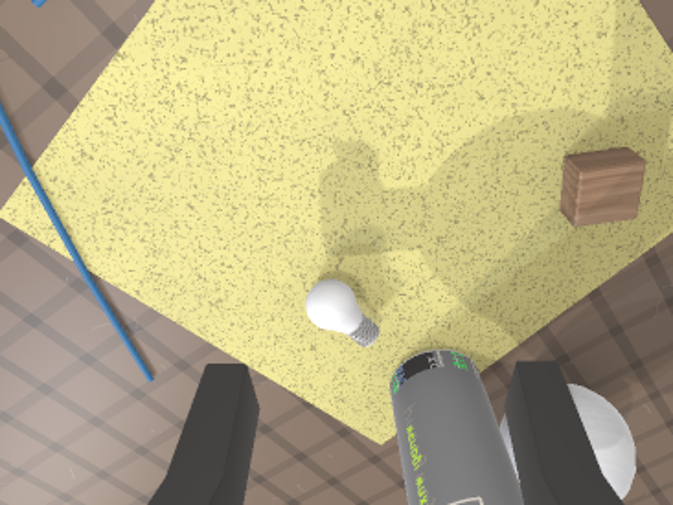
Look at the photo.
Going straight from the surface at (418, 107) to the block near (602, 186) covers 89 mm.
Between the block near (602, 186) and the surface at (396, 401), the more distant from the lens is the surface at (396, 401).
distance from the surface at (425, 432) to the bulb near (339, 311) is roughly 72 mm
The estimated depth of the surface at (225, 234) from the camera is 262 mm.
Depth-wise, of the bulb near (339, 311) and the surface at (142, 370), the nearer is the bulb near (339, 311).
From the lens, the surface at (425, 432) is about 258 mm away.
